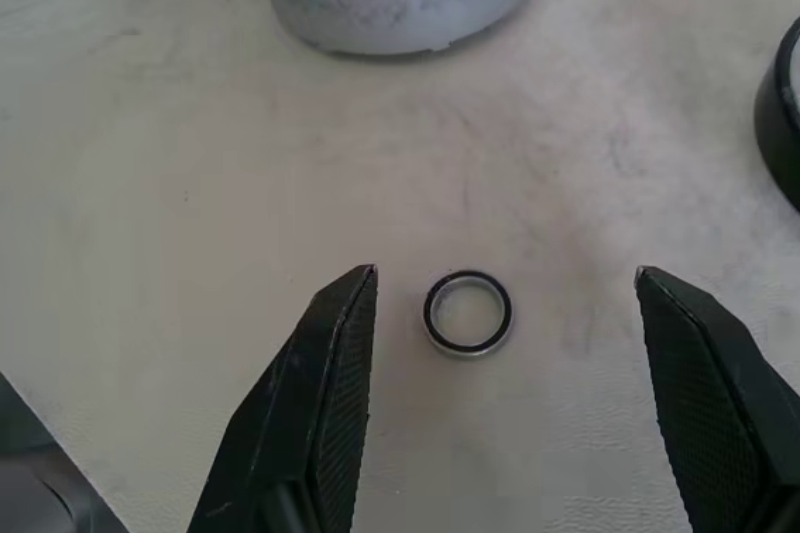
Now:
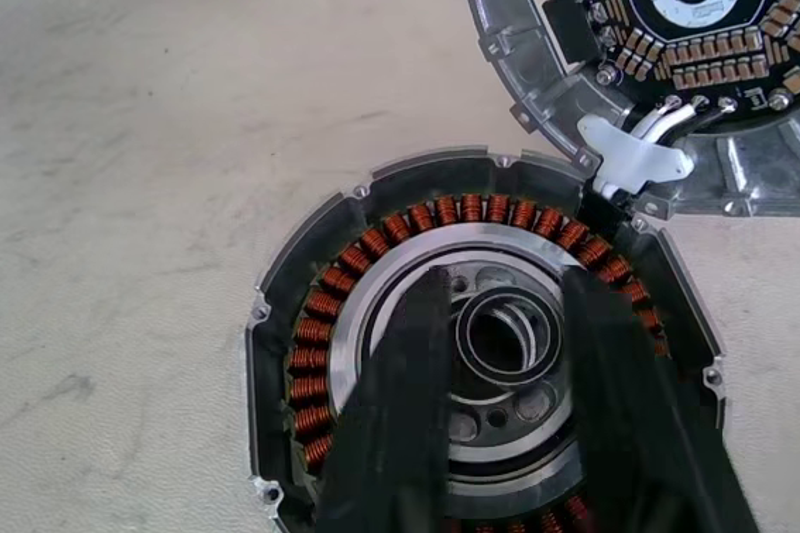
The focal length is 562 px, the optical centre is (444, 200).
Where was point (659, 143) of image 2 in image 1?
out of view
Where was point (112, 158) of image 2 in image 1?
out of view
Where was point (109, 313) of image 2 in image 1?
out of view
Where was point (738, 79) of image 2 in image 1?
out of view
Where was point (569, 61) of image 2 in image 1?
out of view
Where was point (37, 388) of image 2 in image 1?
[114, 24]
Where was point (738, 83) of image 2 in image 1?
out of view
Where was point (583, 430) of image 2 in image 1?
on the gripper
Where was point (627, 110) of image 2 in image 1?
out of view
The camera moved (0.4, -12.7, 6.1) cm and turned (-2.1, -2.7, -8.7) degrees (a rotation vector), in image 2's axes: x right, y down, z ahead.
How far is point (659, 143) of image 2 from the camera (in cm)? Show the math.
Match in image 1: out of view, so can't triangulate
Depth ≈ 10.8 cm
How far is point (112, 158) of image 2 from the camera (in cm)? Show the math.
Match in image 1: out of view, so can't triangulate
Depth ≈ 16.8 cm
